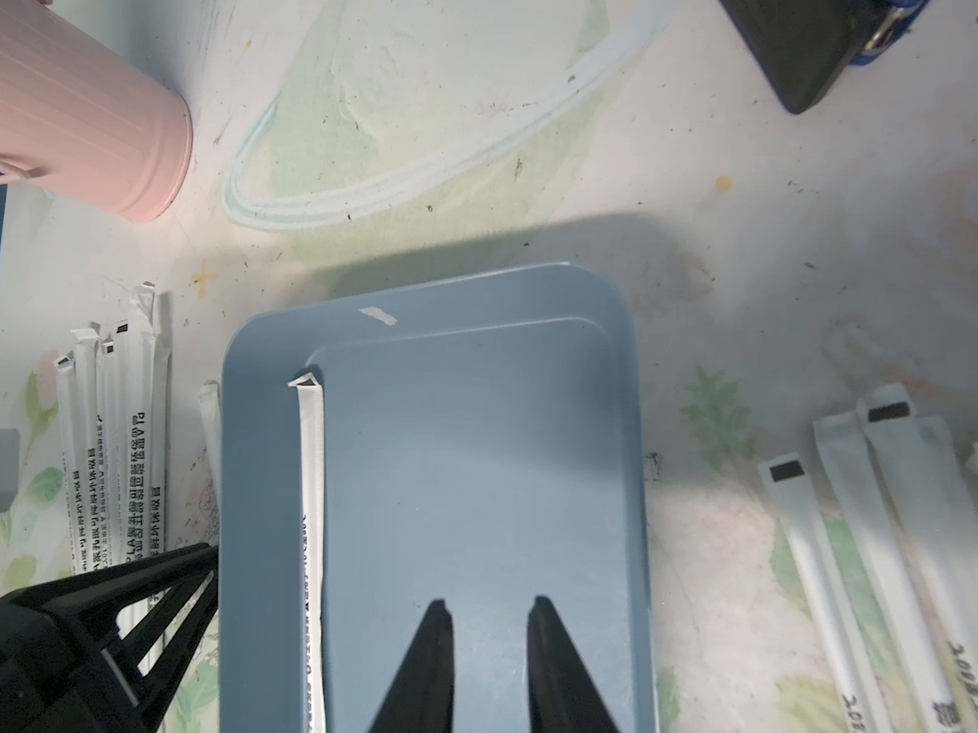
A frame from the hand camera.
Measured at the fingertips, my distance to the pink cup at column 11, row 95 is 0.319 m.
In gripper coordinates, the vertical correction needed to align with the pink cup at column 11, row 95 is 0.114 m up.
